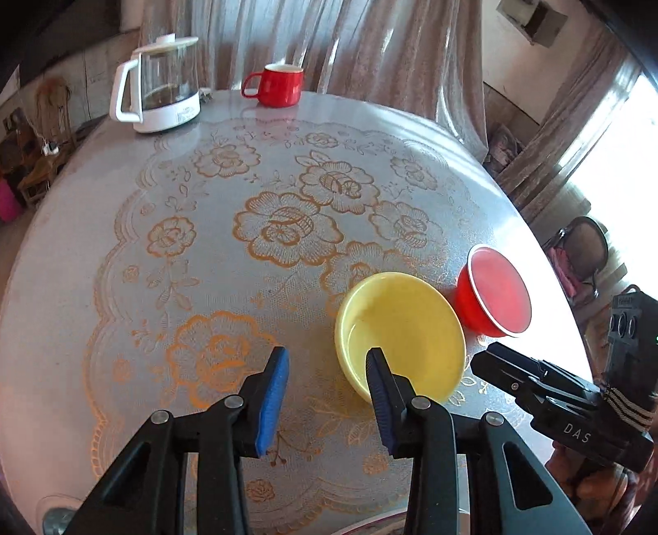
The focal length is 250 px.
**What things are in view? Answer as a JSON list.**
["table", "floral table cover", "yellow bowl", "red bowl", "red mug", "glass kettle", "curtains", "wooden chair", "black gripper jaws", "hand"]

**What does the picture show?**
Black gripper jaws reach over a table with a floral-patterned cover, which holds two bowls, a mug and a glass kettle, with curtains behind.

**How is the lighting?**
Bright, overexposed at the right

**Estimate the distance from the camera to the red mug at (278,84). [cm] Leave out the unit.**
36.6

